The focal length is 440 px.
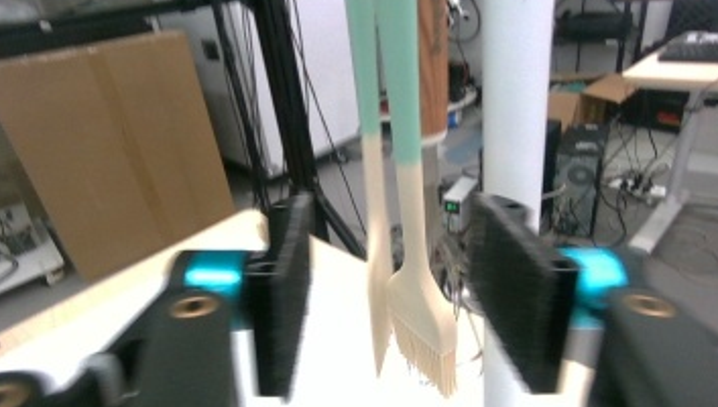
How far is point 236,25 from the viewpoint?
5.798 feet

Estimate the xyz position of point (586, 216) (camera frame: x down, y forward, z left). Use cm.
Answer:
(4.9, 164.8, -83.8)

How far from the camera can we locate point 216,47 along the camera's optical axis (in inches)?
85.16

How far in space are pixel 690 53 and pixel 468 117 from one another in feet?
5.845

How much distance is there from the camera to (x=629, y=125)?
8.381 ft

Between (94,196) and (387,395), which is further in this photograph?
(94,196)

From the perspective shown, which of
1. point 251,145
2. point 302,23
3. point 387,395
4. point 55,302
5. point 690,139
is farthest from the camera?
point 302,23

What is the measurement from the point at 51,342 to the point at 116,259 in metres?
1.472

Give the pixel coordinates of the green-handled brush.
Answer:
[417, 275]

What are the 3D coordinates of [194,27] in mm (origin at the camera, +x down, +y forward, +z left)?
(-876, 2189, 821)

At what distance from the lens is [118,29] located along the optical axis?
1.887 meters

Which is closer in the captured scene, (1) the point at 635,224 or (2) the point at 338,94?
(1) the point at 635,224

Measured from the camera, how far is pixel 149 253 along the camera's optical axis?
1953mm

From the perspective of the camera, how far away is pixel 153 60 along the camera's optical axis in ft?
5.770

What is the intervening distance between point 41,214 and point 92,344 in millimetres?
2022

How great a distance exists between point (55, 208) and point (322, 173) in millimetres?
1317

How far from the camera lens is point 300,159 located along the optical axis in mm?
1538

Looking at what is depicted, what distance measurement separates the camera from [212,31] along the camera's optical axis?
6.963ft
